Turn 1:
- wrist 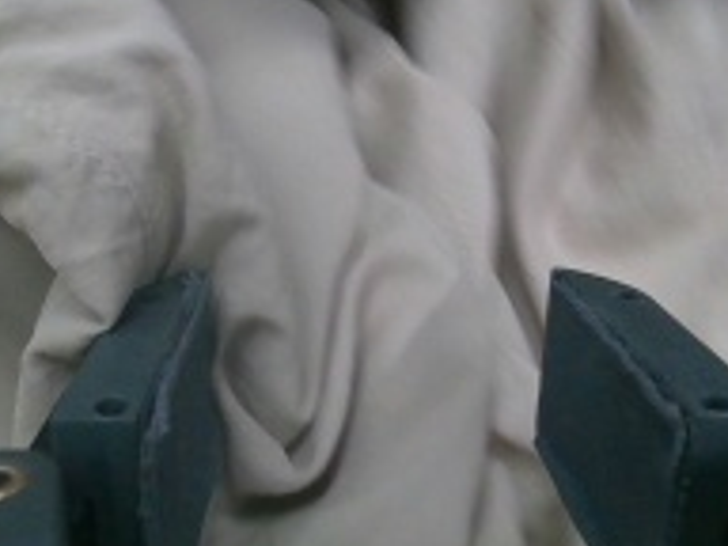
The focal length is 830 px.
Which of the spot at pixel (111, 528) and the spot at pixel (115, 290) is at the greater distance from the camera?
That's the spot at pixel (115, 290).
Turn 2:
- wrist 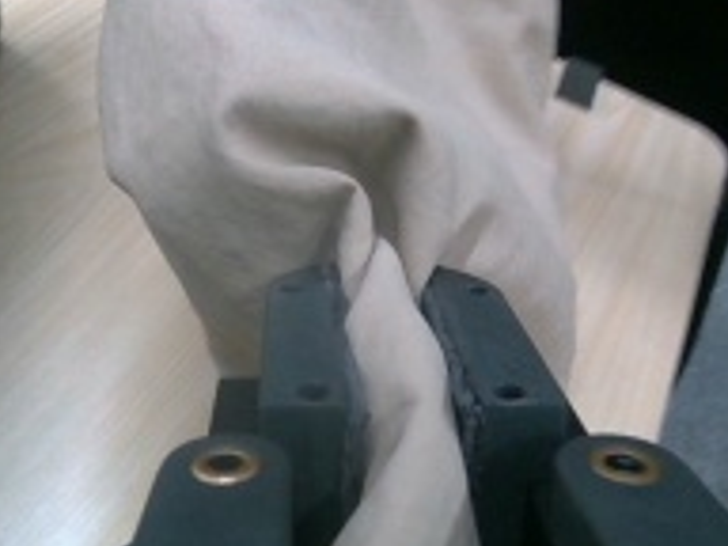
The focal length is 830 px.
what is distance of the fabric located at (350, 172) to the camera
It's 11.3 cm away.
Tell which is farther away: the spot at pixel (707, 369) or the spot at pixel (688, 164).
The spot at pixel (707, 369) is farther.
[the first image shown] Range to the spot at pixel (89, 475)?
I'd say 7.1 cm.
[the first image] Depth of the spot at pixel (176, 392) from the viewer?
Estimated at 7.9 cm.
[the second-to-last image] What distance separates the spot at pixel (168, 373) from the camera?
Close to 8.0 cm.
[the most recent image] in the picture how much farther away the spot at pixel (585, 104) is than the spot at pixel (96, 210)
About 14.7 cm.
